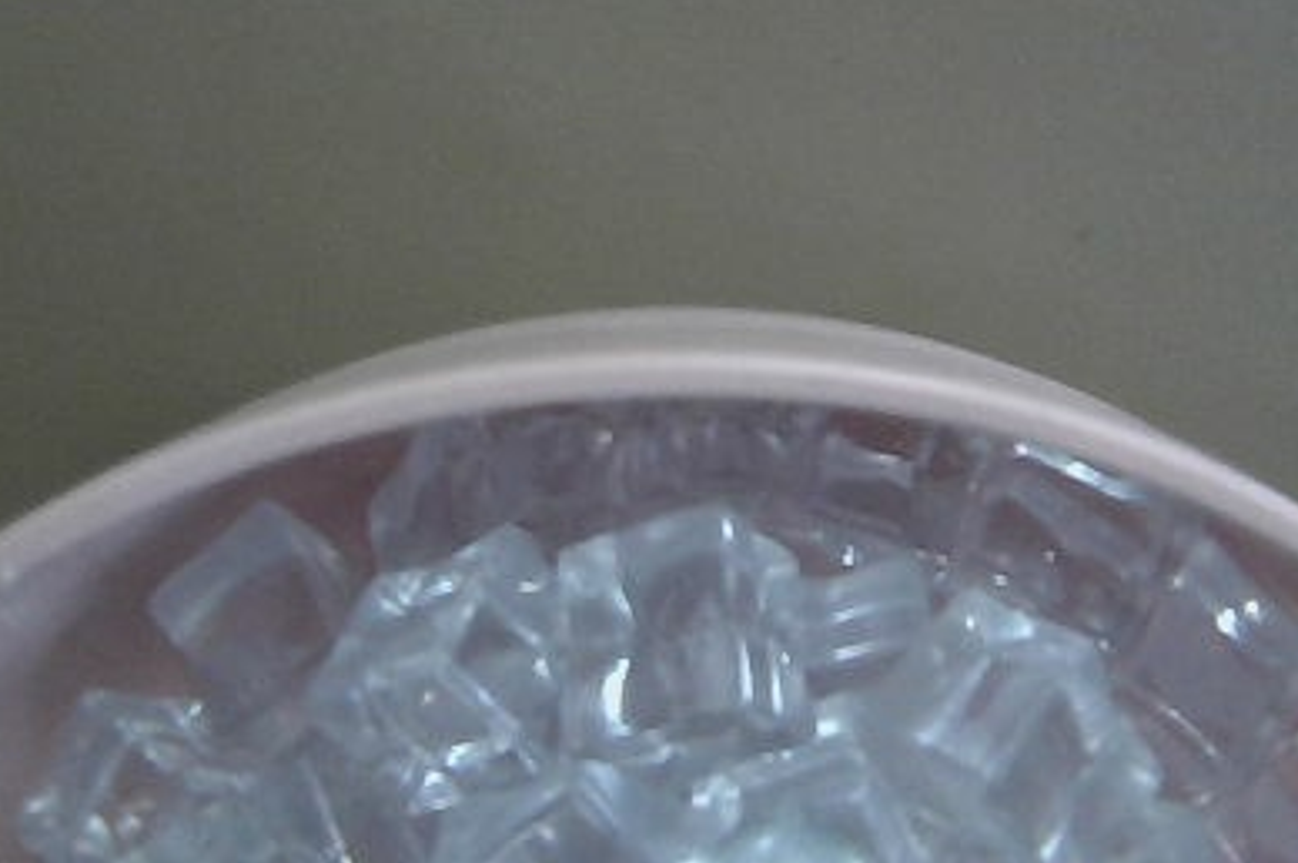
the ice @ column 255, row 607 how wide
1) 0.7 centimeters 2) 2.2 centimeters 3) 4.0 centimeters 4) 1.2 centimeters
2) 2.2 centimeters
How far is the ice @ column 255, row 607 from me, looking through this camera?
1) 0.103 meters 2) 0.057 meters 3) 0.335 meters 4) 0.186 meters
4) 0.186 meters
